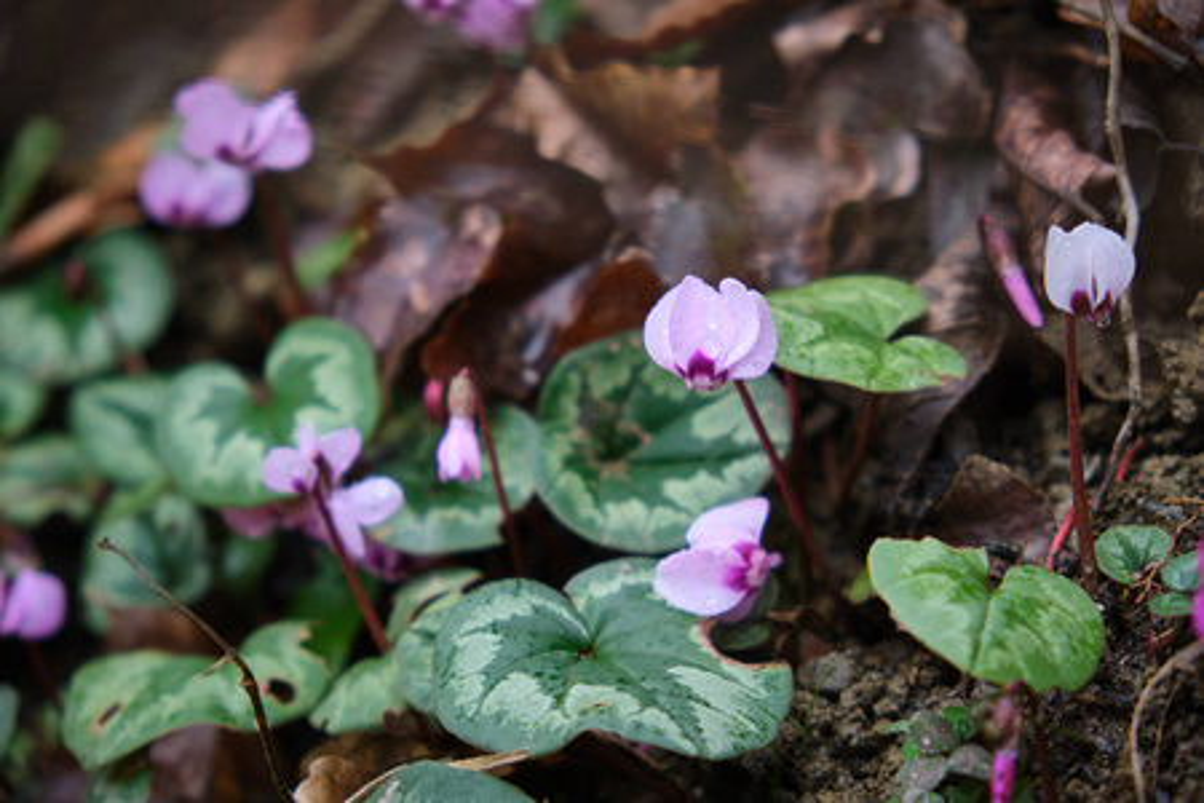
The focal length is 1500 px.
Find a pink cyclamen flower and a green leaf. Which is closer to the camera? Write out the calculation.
Pink cyclamen flower: at (242, 127), depth ≈ 25.4 cm
Green leaf: at (597, 670), depth ≈ 19.6 cm
Depths: 19.6 < 25.4
Closer: green leaf
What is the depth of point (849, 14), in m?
0.263
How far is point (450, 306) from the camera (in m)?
0.263
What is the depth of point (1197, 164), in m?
0.219
